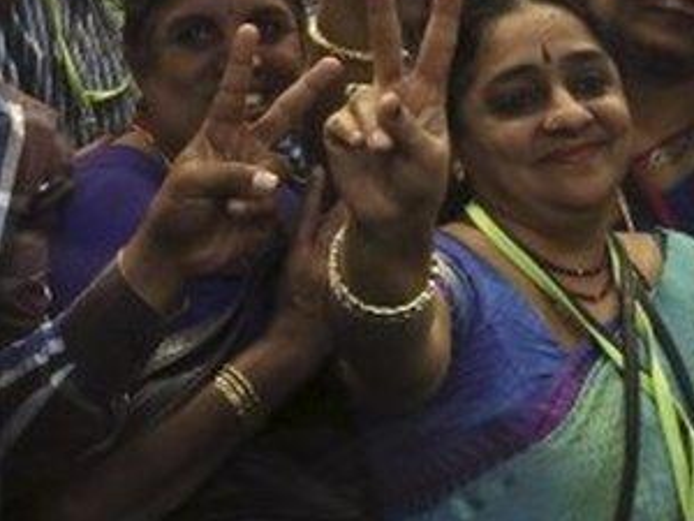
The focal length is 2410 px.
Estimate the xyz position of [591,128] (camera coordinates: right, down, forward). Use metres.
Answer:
(0.22, -0.12, 2.22)

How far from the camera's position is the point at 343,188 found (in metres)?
1.98

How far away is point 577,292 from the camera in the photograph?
2.21 m

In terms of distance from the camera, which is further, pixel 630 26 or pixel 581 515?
pixel 630 26

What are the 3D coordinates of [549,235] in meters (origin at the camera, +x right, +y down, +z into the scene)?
(0.19, -0.02, 2.25)

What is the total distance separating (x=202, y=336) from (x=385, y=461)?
205 mm

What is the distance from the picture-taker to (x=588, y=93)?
226 cm

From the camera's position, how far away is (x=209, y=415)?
82.9 inches

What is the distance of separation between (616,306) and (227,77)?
43cm

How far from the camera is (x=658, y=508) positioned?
83.3 inches

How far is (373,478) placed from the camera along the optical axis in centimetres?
216

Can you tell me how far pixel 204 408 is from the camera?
2109mm

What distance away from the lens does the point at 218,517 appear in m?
2.13

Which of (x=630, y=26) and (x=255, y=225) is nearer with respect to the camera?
(x=255, y=225)

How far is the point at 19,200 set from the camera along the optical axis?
2.20 m

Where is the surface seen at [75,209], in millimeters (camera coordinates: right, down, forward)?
(-253, -47, 2248)

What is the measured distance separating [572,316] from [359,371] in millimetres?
238

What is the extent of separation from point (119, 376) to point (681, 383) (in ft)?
1.71

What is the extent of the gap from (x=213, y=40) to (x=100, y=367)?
466 mm

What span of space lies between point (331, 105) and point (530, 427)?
1.47 feet

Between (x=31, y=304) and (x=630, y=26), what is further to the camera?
(x=630, y=26)
